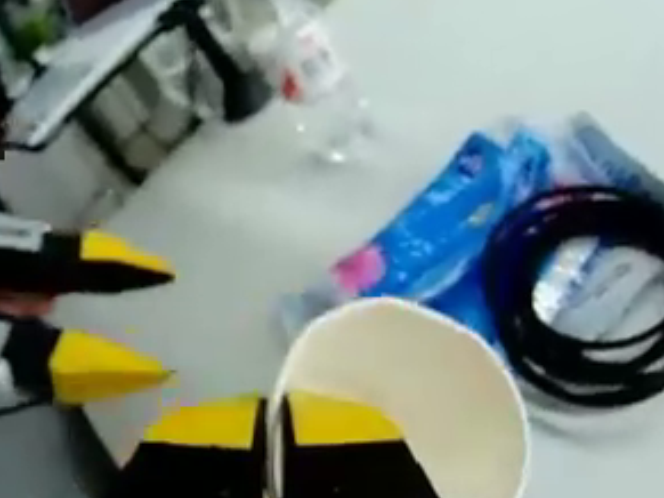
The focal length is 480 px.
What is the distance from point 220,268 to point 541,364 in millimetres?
243

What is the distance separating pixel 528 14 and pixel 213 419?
1.438 ft

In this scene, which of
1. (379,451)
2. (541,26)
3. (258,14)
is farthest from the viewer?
(541,26)

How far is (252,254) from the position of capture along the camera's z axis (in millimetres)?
350

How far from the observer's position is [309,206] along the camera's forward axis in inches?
14.08

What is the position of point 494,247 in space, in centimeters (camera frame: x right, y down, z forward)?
(7.3, 0.1, 21.1)

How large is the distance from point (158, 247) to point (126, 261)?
204mm

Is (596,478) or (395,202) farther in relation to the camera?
(395,202)

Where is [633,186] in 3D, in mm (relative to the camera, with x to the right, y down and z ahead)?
(151, -24, 205)

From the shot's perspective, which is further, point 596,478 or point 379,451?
point 596,478

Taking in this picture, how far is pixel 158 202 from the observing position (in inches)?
18.76

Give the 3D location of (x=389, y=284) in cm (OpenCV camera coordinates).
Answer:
(2.9, 1.8, 24.3)

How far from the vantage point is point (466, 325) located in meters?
0.213

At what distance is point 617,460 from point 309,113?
0.294 meters

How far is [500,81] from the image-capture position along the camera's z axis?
34.9 cm

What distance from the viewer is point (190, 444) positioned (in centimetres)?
8.2

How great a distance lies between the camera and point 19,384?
0.154 metres

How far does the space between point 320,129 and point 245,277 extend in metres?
0.123

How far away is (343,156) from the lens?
0.372m

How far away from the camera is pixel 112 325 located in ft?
1.201

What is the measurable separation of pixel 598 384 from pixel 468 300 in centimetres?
7.3

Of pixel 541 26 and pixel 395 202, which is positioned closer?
pixel 395 202

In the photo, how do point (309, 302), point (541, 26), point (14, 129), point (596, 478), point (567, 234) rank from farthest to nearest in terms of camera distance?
point (14, 129) → point (541, 26) → point (309, 302) → point (567, 234) → point (596, 478)
